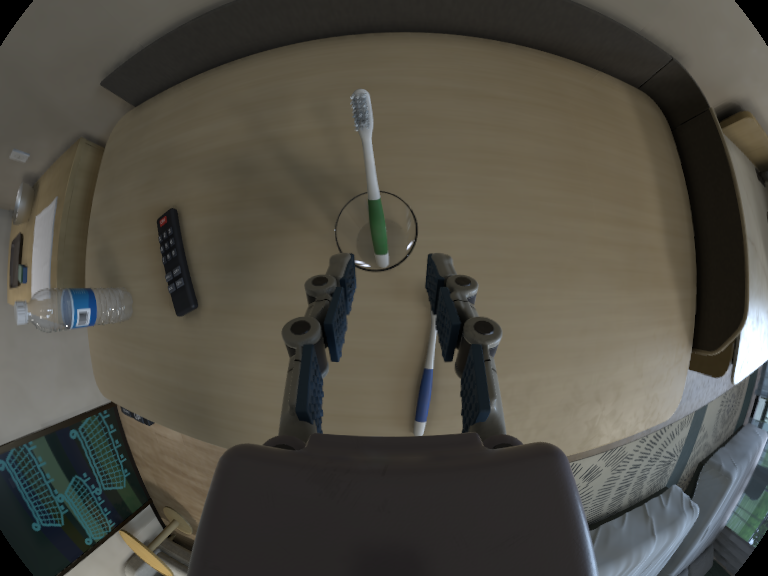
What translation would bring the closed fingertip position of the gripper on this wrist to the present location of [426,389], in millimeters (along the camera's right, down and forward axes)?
(46, 119, 162)

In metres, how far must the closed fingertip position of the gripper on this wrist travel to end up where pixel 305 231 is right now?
0.216

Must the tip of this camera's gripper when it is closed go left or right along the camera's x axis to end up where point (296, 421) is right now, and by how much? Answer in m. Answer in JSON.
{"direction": "left", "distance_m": 0.029}

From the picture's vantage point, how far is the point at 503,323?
0.306 meters

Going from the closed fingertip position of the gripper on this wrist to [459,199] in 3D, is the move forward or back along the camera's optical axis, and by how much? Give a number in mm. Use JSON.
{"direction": "forward", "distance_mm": 167}

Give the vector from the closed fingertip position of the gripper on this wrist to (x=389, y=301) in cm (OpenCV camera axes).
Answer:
(0.3, 1.6, 17.4)

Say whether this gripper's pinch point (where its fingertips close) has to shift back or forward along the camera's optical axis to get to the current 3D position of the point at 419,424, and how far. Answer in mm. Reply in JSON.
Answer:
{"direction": "forward", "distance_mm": 164}

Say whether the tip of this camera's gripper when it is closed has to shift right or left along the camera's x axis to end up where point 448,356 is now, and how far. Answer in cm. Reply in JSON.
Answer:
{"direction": "right", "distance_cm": 2.3}

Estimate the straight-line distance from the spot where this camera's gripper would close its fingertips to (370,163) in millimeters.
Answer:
112

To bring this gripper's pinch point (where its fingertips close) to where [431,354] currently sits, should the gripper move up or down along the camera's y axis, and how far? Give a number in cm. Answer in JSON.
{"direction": "down", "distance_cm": 7.6}

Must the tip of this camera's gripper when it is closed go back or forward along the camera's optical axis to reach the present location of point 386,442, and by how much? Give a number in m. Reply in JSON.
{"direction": "back", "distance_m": 0.088}

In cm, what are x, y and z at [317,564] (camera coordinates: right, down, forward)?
(-1.0, 4.3, 2.6)

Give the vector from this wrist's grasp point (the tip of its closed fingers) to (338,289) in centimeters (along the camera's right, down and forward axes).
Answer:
(-2.4, 0.1, -2.1)

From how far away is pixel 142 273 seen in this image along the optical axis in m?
0.339

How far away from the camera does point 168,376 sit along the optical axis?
0.337 metres

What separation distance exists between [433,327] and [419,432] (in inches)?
5.29

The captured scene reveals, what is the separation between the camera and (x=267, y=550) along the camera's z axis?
2.7 cm

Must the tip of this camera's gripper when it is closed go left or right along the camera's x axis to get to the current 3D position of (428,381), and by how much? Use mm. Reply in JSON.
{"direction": "right", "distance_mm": 48}
